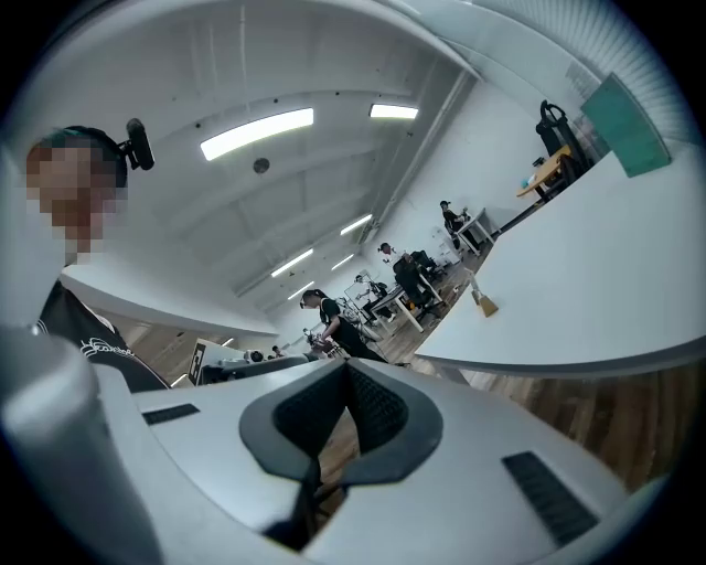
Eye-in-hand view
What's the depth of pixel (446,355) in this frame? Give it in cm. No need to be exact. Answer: 43 cm
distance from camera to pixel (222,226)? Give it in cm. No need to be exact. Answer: 283 cm
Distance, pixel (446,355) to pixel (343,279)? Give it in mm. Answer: 6063 mm
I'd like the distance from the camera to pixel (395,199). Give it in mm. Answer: 5120 mm
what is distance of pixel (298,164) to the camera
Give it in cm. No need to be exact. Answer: 291 cm
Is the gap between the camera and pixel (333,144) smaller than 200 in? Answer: yep
